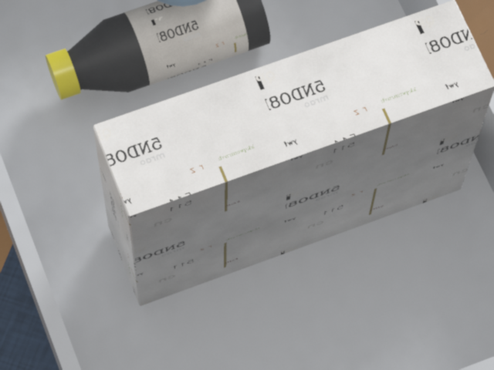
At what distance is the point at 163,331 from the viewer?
1120 millimetres

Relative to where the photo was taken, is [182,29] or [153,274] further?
[182,29]

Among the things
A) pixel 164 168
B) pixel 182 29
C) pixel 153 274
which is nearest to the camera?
pixel 164 168

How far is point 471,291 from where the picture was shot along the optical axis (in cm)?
112.9

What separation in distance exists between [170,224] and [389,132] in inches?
5.13

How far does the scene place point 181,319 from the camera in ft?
3.684

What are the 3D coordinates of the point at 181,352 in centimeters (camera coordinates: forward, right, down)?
(111.4, -4.0, 10.1)

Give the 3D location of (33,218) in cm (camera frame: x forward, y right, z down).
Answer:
(115.2, -13.3, 2.1)

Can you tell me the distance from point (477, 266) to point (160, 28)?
245 millimetres

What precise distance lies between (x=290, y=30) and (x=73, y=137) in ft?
0.521

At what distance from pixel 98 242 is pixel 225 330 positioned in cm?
9.8

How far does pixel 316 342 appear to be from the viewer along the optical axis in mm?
1116

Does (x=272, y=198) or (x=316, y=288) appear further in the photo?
(x=316, y=288)

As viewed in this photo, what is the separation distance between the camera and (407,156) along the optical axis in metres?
1.064

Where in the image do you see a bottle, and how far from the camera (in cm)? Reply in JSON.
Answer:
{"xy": [157, 45], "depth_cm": 115.2}

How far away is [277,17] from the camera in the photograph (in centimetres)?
121.2

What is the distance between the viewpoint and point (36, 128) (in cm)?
117.8

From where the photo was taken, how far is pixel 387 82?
1.015m
